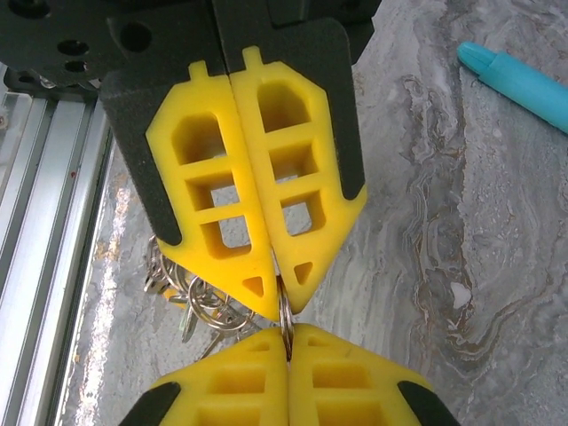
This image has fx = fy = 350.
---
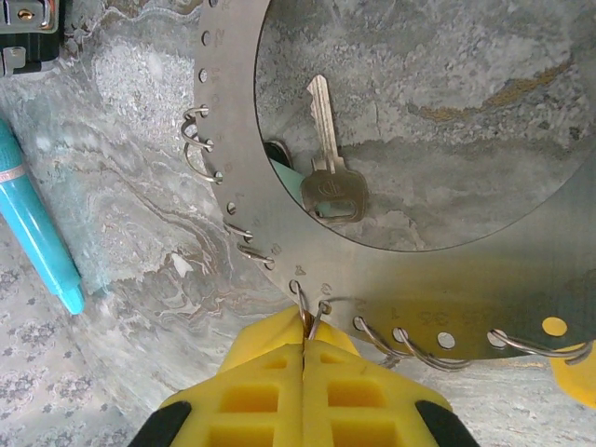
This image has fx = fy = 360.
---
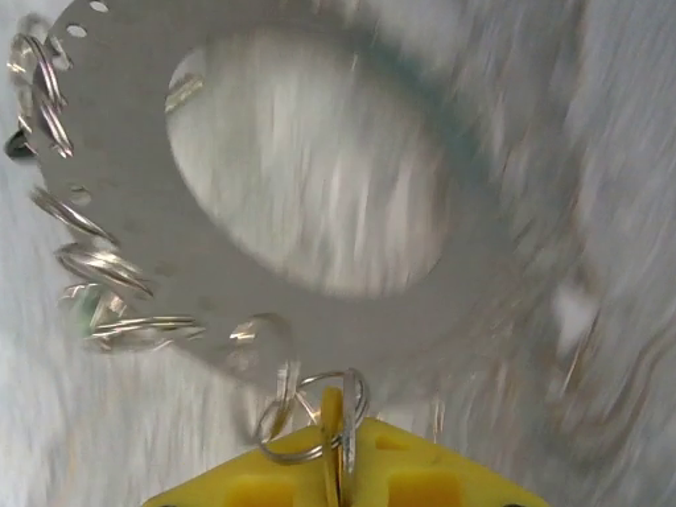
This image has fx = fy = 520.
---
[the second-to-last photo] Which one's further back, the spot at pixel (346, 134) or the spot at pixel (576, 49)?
From the camera's viewpoint, the farther of the spot at pixel (346, 134) and the spot at pixel (576, 49) is the spot at pixel (346, 134).
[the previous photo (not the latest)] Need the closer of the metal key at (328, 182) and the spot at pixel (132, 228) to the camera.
Comparing how far the metal key at (328, 182) and the spot at pixel (132, 228) are from the camera, the nearer is the metal key at (328, 182).
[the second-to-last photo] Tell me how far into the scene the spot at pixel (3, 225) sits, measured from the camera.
The estimated depth of the spot at pixel (3, 225) from the camera is 56.5 cm.
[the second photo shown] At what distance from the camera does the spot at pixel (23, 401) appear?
Looking through the camera, the spot at pixel (23, 401) is about 59.3 cm away.
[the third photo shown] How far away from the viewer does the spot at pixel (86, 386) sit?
In camera coordinates, the spot at pixel (86, 386) has a depth of 15.4 cm.
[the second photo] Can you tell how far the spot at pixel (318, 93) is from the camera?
The spot at pixel (318, 93) lies at roughly 12.6 cm from the camera.
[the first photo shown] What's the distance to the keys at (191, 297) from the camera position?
In camera coordinates, the keys at (191, 297) have a depth of 23.9 cm.
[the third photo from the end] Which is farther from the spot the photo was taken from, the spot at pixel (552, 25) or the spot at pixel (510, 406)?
Looking at the spot at pixel (552, 25) and the spot at pixel (510, 406), the one further back is the spot at pixel (552, 25).
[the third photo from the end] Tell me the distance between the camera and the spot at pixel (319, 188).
The range from the camera to the spot at pixel (319, 188) is 8.1 cm.
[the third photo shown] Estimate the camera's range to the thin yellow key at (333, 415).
The estimated depth of the thin yellow key at (333, 415) from the camera is 8.4 cm.
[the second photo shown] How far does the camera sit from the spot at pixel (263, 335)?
Measured from the camera, the spot at pixel (263, 335) is 11.3 cm away.
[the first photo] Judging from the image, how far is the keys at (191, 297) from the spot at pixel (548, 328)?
Between the keys at (191, 297) and the spot at pixel (548, 328), the distance is 29.2 cm.
